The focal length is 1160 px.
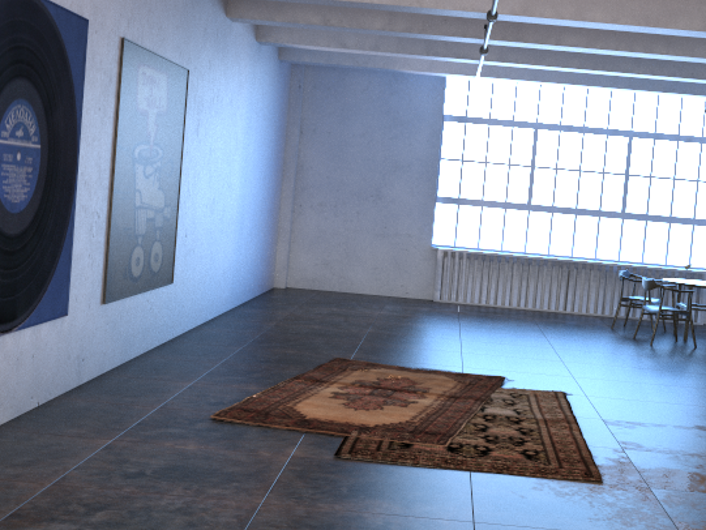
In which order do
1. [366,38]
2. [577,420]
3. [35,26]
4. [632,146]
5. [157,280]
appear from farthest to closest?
[632,146]
[366,38]
[157,280]
[577,420]
[35,26]

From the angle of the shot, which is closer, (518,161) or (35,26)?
(35,26)

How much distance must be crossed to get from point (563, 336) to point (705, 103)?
18.5 feet

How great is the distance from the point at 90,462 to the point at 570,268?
12.6 metres

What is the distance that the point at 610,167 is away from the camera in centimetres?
1841

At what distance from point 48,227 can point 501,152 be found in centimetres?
1160

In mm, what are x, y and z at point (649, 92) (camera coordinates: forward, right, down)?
(16696, 4345, -2539)

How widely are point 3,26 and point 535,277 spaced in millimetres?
12543

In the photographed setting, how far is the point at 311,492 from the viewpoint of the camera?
632 cm

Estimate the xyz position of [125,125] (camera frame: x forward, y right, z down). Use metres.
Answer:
(9.52, -1.83, -1.13)

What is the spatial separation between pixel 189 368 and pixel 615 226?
1020cm

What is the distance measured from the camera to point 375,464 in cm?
709

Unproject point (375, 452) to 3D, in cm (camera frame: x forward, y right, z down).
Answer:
(733, 14, 119)

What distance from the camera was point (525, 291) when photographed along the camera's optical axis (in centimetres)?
1829

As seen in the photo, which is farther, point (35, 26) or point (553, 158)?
point (553, 158)

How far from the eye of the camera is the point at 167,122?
35.6ft

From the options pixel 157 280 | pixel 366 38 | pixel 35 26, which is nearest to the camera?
pixel 35 26

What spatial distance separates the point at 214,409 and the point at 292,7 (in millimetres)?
6085

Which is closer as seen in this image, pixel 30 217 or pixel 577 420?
pixel 30 217

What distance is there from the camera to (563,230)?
1853 cm

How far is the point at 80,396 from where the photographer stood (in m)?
8.54

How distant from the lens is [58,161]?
26.2 feet

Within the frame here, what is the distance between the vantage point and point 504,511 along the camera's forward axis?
245 inches
